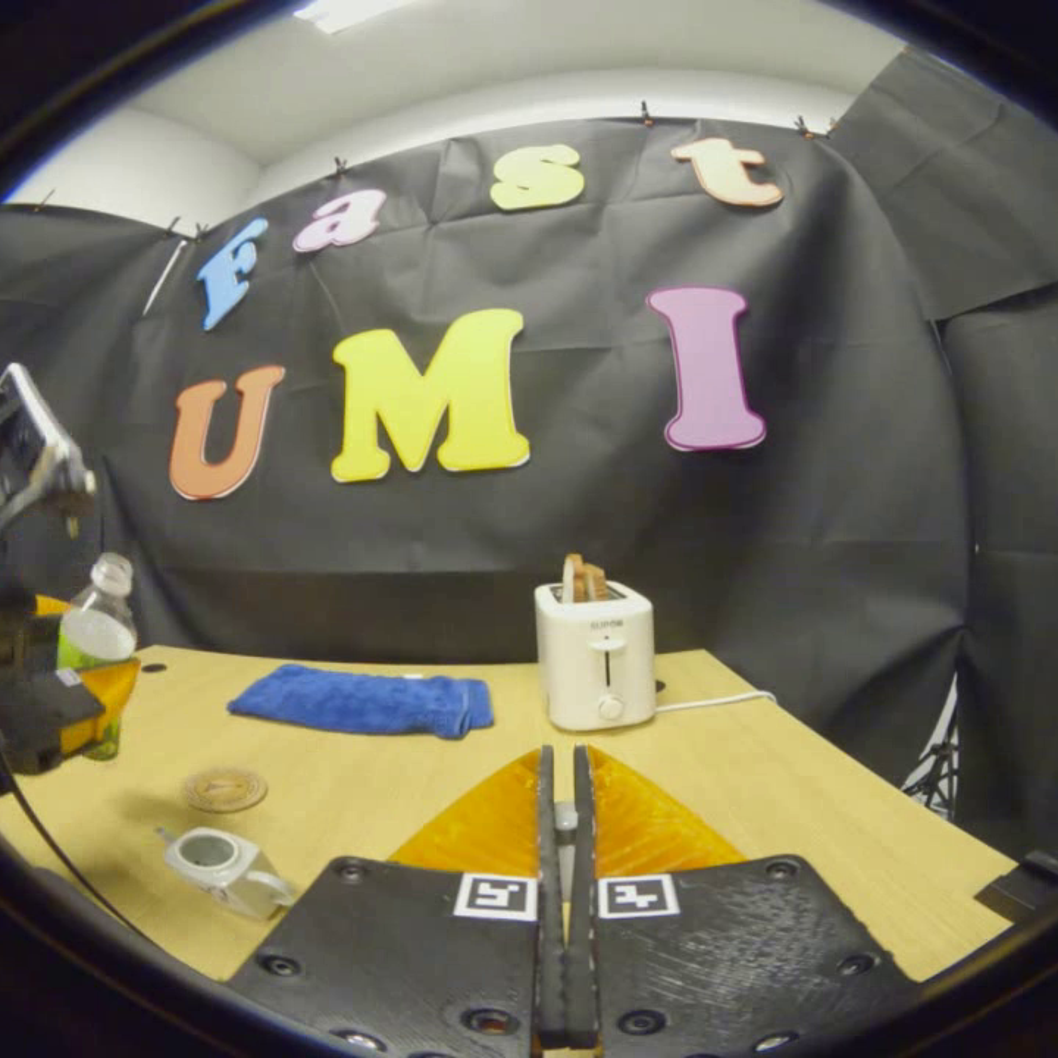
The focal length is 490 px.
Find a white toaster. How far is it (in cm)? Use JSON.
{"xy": [594, 634], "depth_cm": 50.7}
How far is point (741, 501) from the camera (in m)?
0.70
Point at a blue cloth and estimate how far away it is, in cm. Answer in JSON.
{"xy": [306, 695], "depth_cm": 61.3}
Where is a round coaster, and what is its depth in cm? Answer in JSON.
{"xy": [228, 788], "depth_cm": 35.5}
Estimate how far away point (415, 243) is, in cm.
72.5
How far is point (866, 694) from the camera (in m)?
0.66
